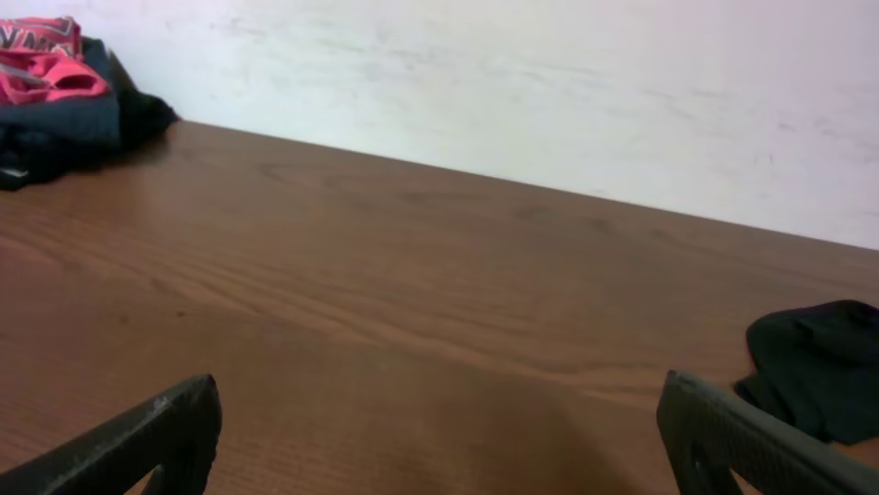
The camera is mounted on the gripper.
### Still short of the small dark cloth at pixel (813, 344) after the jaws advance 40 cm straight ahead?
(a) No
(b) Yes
a

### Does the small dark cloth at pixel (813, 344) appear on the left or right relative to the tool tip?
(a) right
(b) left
a

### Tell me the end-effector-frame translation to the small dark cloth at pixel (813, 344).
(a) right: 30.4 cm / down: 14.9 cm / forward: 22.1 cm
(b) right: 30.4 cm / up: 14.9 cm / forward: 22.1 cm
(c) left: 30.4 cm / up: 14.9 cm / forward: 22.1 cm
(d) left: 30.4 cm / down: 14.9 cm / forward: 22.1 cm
a

